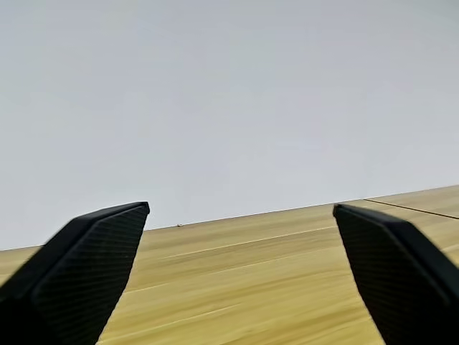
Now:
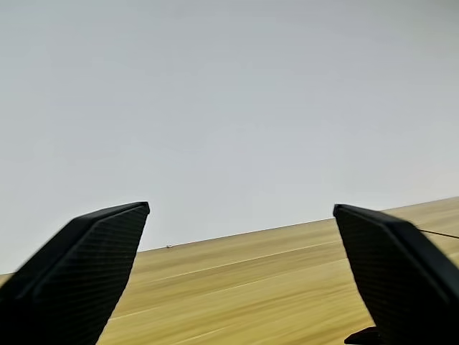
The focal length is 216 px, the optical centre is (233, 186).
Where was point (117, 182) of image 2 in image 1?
[126, 159]
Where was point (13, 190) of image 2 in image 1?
[23, 166]
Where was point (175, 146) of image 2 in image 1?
[185, 123]
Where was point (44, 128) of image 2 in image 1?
[51, 101]
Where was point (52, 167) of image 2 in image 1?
[61, 142]
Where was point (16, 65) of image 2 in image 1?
[21, 34]
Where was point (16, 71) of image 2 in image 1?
[21, 40]
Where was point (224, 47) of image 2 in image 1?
[238, 14]
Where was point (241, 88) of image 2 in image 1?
[255, 60]
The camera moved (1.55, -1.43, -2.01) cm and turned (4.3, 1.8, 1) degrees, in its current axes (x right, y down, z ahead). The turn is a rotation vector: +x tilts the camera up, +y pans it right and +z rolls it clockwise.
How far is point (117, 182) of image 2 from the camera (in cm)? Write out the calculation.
Match in image 1: (126, 159)
Lens distortion: small
With the camera's turn undone = (126, 159) rotated by (-4.3, -1.8, -1) degrees = (118, 177)
Disparity in y = 177 - 182 = -5 px, too small to triangulate
Depth by eye ≈ 70.1 cm
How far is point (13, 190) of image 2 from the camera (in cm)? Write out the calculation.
Match in image 1: (23, 166)
Lens distortion: small
With the camera's turn undone = (23, 166) rotated by (-4.3, -1.8, -1) degrees = (10, 186)
Disparity in y = 186 - 190 = -4 px, too small to triangulate
Depth by eye ≈ 61.4 cm
